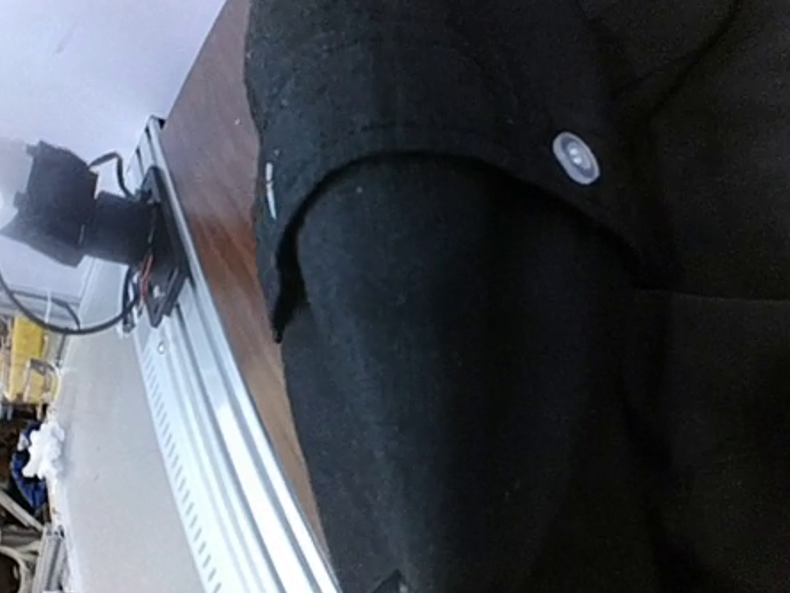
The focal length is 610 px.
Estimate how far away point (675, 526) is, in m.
0.148
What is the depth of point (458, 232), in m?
0.089
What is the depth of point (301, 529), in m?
0.295
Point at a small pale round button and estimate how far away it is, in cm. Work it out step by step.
Position in the image: (577, 154)
Edges: (559, 134), (593, 182)
Apparent size = √((593 − 559)² + (182 − 134)²) = 59 px
True size ≈ 1.2 cm
Depth = focal length × true size ÷ apparent size = 610 × 1.2 ÷ 59 = 12.4 cm
